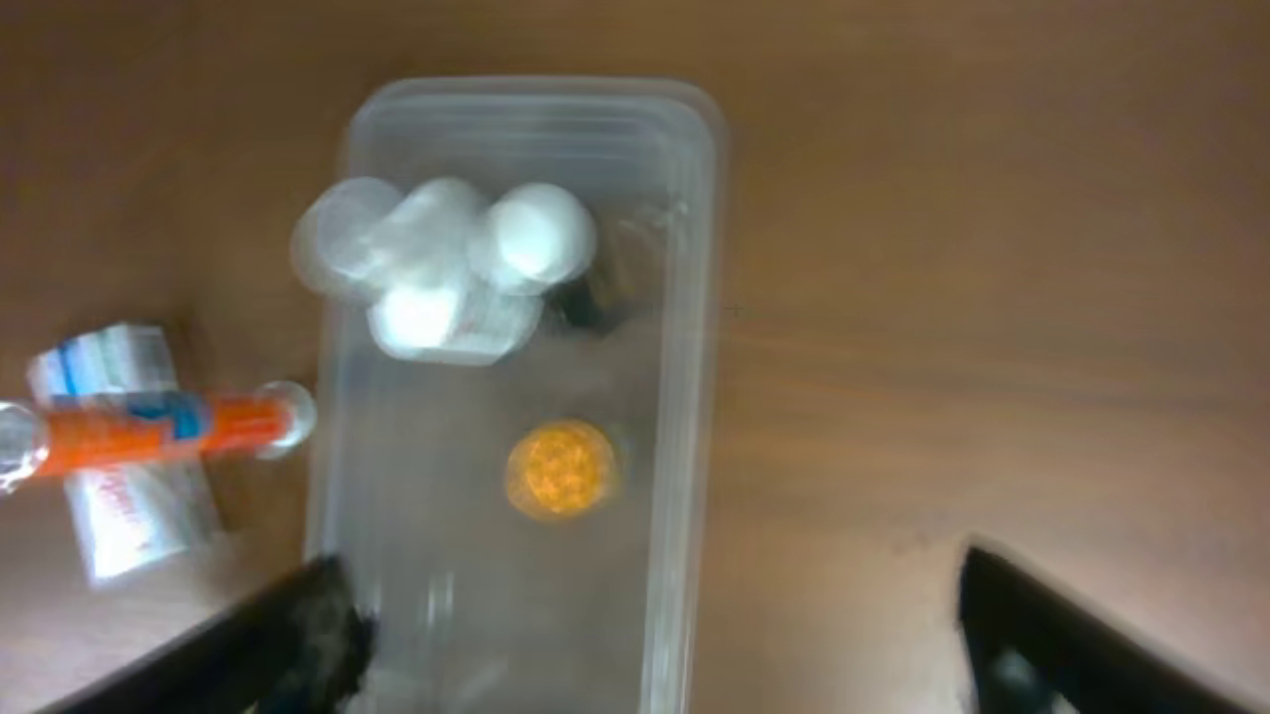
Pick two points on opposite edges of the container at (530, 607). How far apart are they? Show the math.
Real size ≈ 20.4 cm
Opposite edges: (322, 388), (707, 404)
Size in pixels = √((707 − 322)² + (404 − 388)²) = 385 px
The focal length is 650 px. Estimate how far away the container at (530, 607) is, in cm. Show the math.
Distance from the camera = focal length × real size ÷ size in pixels = 650 × 20.4 ÷ 385 = 34.4 cm
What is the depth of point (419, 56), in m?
0.344
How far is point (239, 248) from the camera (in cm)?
35.4
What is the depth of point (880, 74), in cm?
31.1
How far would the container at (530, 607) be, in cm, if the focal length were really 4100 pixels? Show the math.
Distance from the camera = focal length × real size ÷ size in pixels = 4100 × 20.4 ÷ 385 = 217.2 cm
